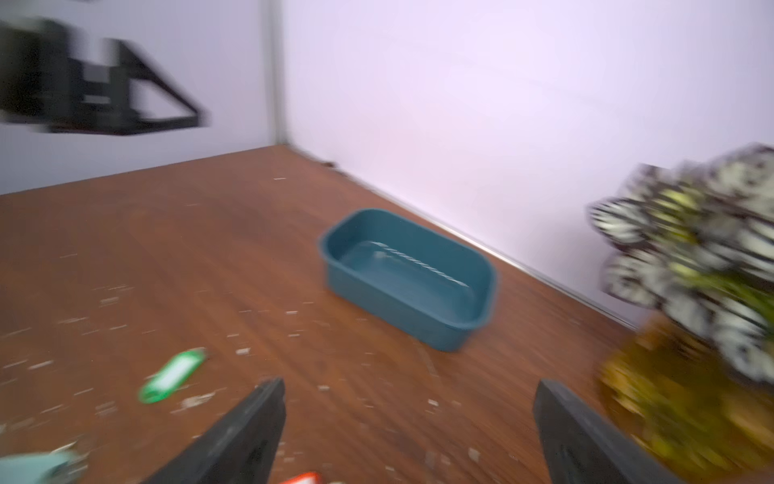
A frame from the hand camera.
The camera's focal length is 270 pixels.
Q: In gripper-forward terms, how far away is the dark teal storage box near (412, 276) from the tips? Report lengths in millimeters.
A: ~335 millimeters
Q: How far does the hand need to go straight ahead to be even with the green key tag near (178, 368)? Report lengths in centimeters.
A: ~13.6 centimeters
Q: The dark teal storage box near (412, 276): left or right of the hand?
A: right
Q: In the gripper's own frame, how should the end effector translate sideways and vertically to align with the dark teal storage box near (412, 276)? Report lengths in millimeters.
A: right 23 millimeters, down 171 millimeters
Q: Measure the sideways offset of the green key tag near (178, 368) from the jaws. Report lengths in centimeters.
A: left 23.3 centimeters
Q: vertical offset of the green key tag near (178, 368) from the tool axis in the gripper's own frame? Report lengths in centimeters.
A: down 15.0 centimeters
